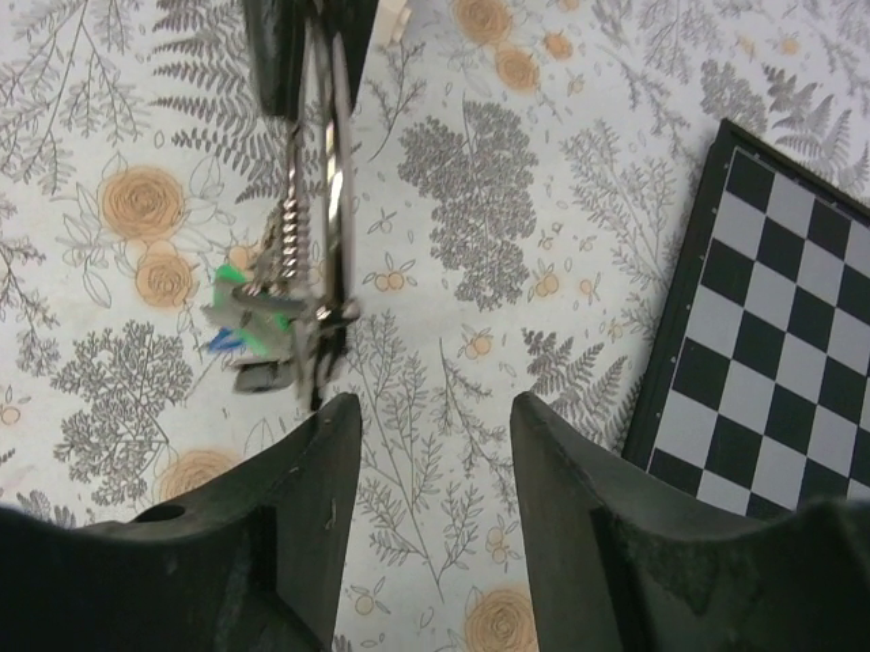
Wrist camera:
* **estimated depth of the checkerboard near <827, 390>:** 38.0 cm
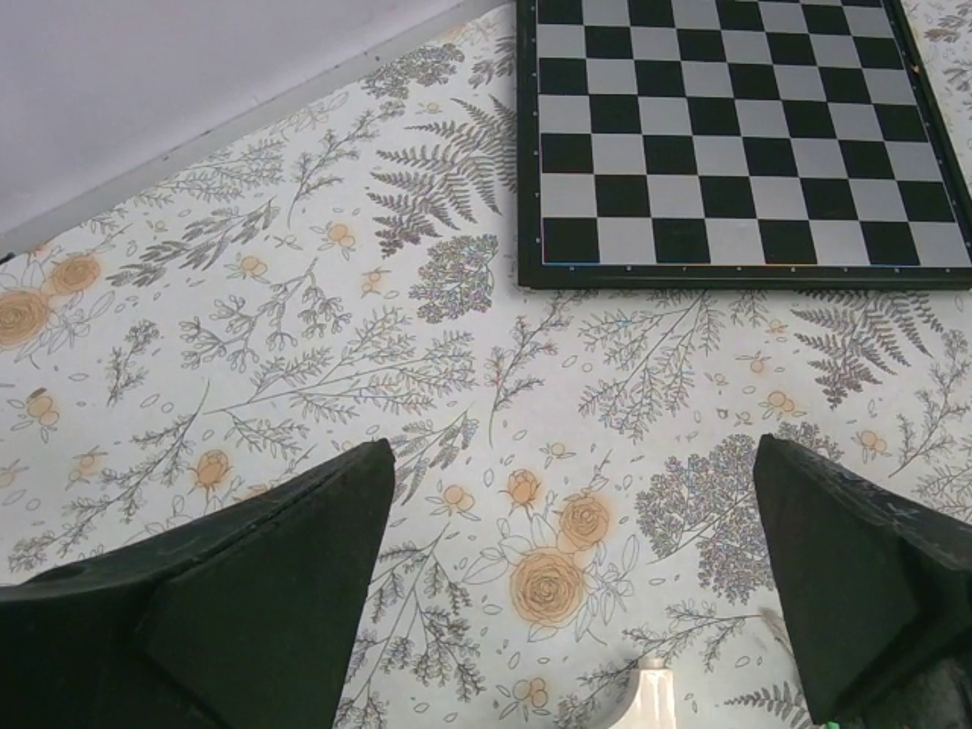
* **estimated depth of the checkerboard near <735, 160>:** 45.1 cm
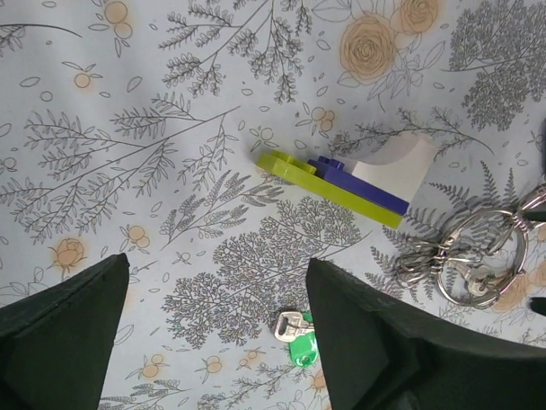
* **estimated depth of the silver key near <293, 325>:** 28.8 cm
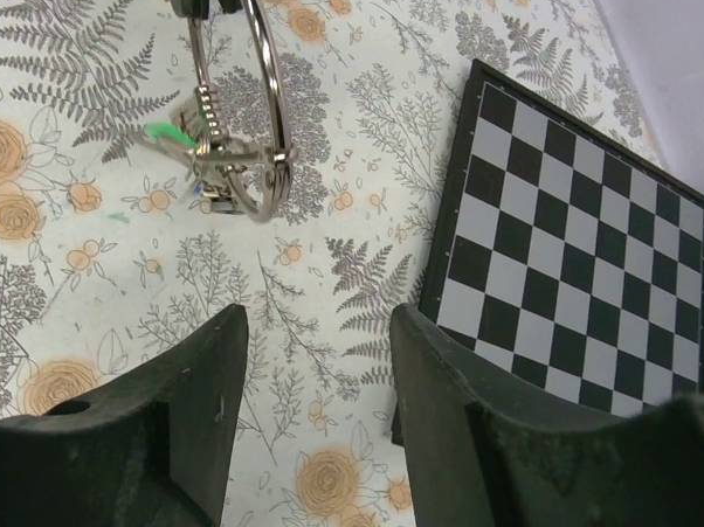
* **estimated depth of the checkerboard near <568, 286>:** 41.7 cm
